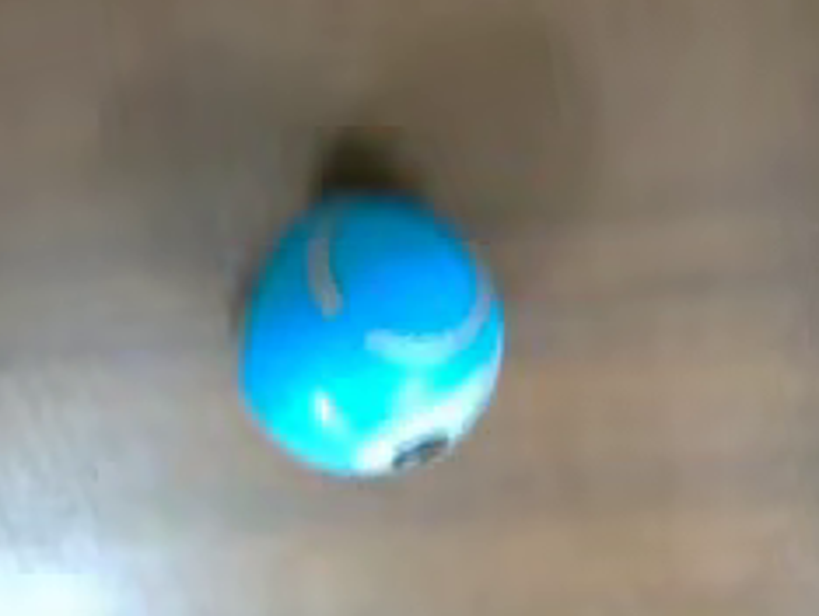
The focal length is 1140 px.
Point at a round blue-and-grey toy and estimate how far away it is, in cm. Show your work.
Position in the image: (372, 320)
Edges: (271, 435), (464, 242)
Apparent size = √((464 − 271)² + (435 − 242)²) = 273 px
Actual size ≈ 5.8 cm
Depth = focal length × actual size ÷ apparent size = 1140 × 5.8 ÷ 273 = 24.2 cm
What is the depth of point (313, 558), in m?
0.316
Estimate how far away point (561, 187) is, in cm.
27.2
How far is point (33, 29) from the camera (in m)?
0.256
